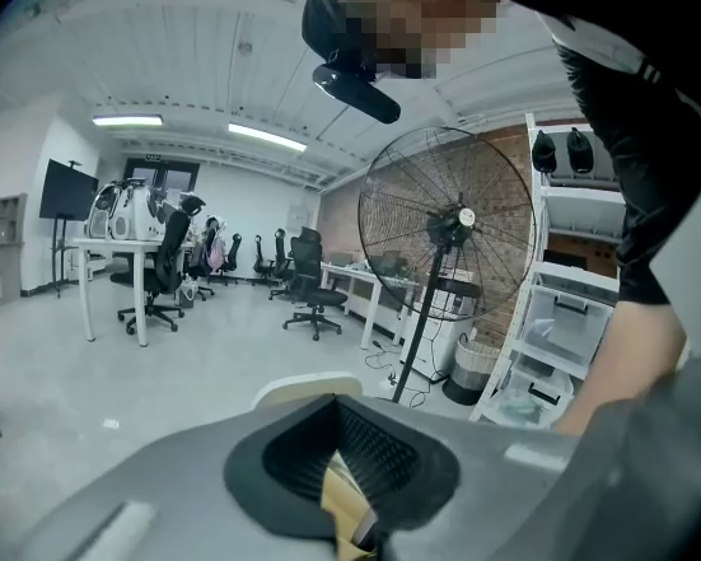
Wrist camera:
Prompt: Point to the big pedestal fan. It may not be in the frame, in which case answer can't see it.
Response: column 448, row 220

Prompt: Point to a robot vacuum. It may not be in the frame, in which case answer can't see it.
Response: can't see it

